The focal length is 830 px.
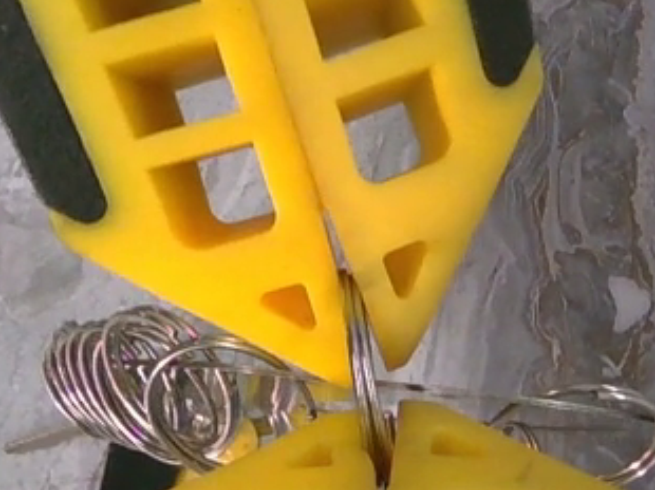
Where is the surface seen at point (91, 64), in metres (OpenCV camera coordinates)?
(-0.022, -0.017, 0.076)

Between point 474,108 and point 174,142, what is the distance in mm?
30

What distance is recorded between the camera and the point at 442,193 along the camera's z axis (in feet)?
0.280

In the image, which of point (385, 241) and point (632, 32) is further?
point (632, 32)

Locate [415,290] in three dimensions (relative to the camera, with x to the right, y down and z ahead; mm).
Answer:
(10, 5, 90)

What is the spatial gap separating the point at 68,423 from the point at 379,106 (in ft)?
0.725

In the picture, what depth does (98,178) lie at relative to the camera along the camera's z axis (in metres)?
0.080

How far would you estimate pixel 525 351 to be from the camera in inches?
12.19

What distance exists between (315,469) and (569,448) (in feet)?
0.815

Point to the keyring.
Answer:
(362, 362)

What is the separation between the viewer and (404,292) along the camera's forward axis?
91 mm

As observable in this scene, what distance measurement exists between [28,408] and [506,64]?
0.237 m

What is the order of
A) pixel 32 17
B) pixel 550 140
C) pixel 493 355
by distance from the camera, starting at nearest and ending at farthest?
pixel 32 17, pixel 493 355, pixel 550 140

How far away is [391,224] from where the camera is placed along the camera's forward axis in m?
0.086

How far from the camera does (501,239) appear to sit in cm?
31.7

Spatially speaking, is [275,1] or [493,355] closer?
[275,1]

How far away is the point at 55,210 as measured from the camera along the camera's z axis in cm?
8.1

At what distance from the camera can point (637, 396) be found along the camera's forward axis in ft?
1.026
